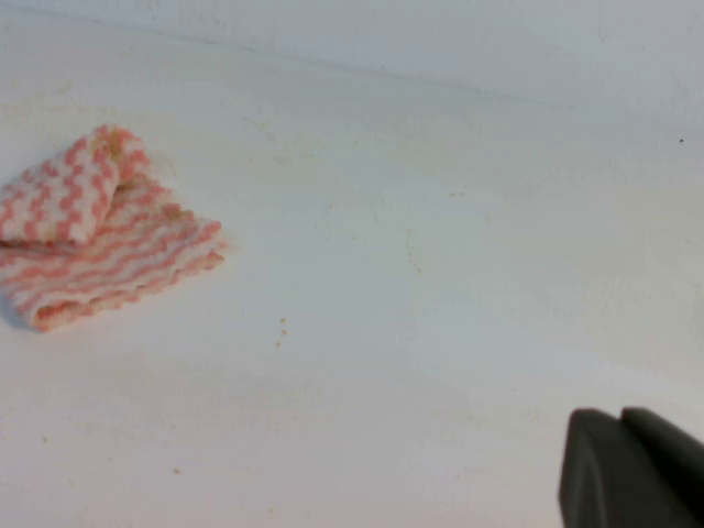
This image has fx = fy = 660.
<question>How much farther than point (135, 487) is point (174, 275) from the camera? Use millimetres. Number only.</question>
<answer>81</answer>
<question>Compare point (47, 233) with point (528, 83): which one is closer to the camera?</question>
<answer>point (47, 233)</answer>
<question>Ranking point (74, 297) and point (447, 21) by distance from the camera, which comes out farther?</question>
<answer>point (447, 21)</answer>
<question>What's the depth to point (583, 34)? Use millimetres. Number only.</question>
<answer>501</answer>
